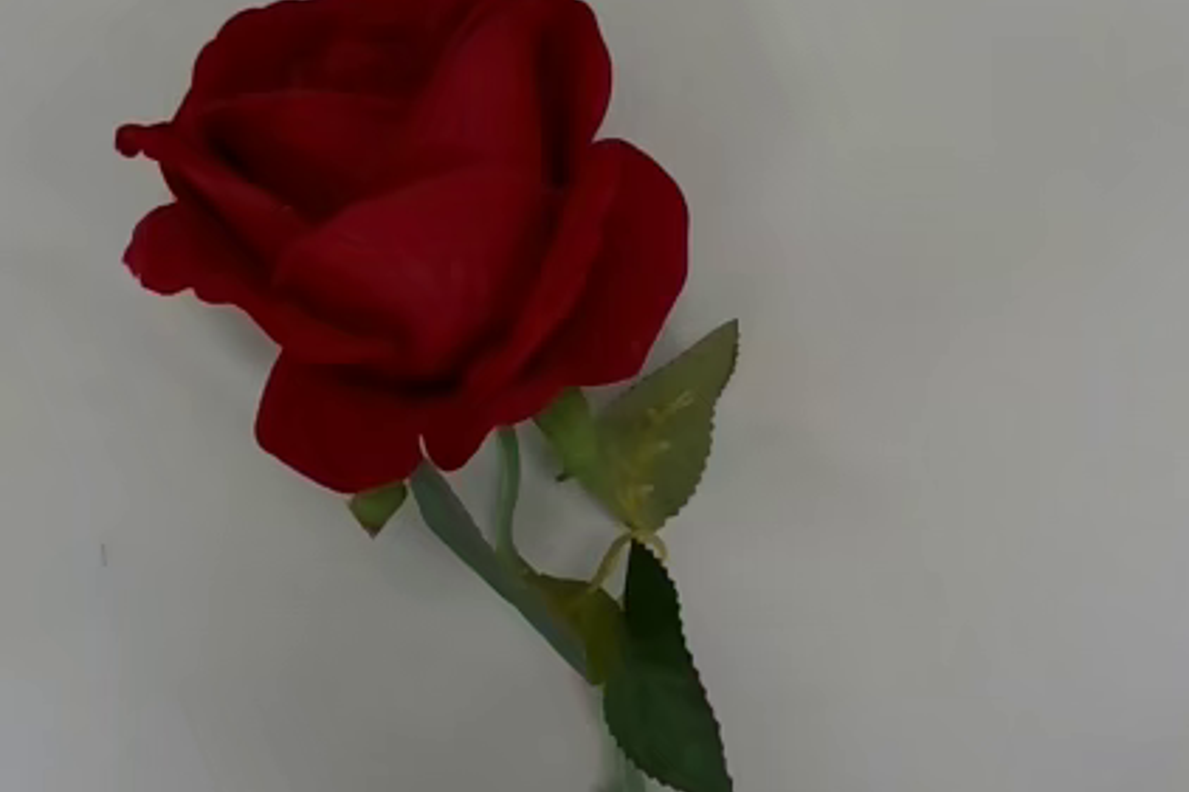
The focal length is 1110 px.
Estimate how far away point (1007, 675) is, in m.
0.279
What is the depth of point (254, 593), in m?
0.246
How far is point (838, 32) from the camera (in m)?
0.229
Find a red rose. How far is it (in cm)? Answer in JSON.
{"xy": [421, 209], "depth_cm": 16.0}
